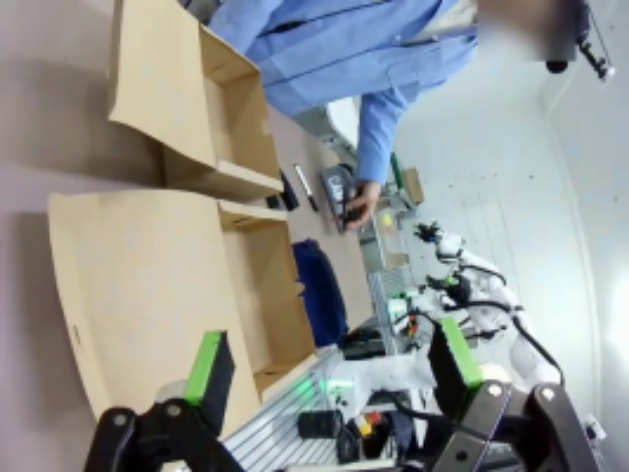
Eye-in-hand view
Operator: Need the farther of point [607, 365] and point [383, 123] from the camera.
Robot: point [607, 365]
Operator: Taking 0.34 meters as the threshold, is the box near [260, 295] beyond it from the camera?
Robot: yes
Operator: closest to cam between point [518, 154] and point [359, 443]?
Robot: point [359, 443]
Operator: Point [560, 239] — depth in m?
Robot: 2.75
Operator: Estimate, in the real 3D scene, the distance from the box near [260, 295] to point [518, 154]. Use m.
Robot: 3.25
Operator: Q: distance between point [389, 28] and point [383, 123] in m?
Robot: 0.28
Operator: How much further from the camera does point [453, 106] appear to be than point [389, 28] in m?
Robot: 2.35
